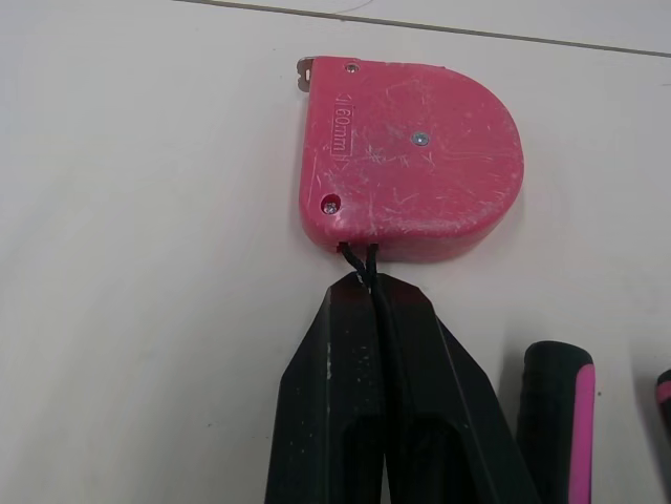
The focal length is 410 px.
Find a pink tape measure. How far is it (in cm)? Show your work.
Position in the image: (414, 156)
Endpoints: (302, 155), (524, 166)
Apparent size = sqrt((524 - 302)^2 + (166 - 155)^2) = 222 px
True size ≈ 5.7 cm
Distance = focal length * true size / apparent size = 410 * 5.7 / 222 = 10.5 cm
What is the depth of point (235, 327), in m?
0.100
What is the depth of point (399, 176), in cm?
10.0
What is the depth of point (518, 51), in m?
0.151
